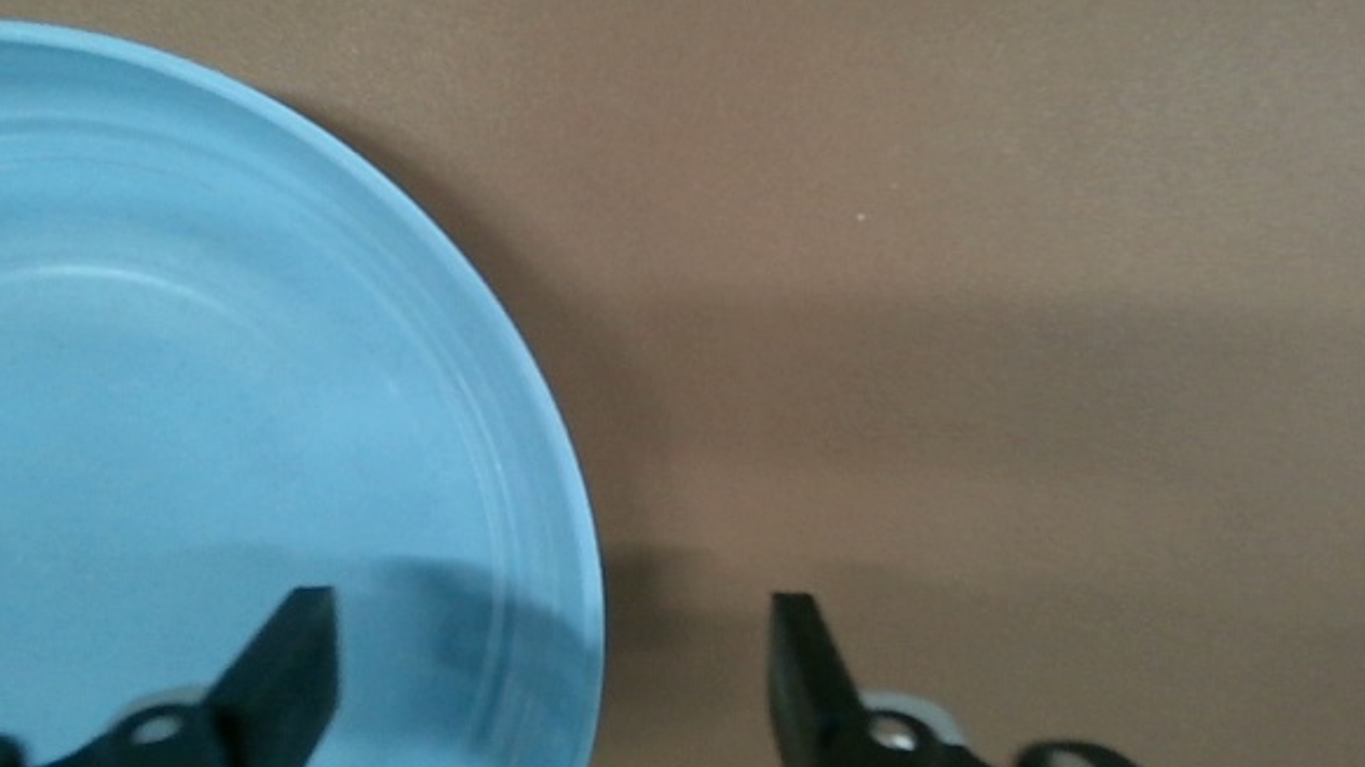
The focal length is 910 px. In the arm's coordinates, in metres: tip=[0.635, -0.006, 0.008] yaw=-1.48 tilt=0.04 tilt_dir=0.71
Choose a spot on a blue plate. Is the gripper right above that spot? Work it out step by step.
Blue plate: pixel (188, 376)
Spot straight below the gripper: (560, 627)
Gap right in the image ≈ -0.068 m
Gap up in the image ≈ 0.045 m
Image right, in the arm's axes = (cos(yaw), sin(yaw)) = (cos(-1.48), sin(-1.48)) = (0.091, -0.996)
Image up, in the arm's axes = (-sin(yaw), cos(yaw)) = (0.996, 0.091)
Move = gap right × image right + gap up × image up = -0.068 × (0.091, -0.996) + 0.045 × (0.996, 0.091) = (0.039, 0.072) m
Target = tip + move = (0.635, -0.006) + (0.039, 0.072) = (0.674, 0.066) m
Distance to move = √(0.039² + 0.072²) = 0.082 m
Lined up (within 0.02 m)? 0.082 ≥ 0.02, so no
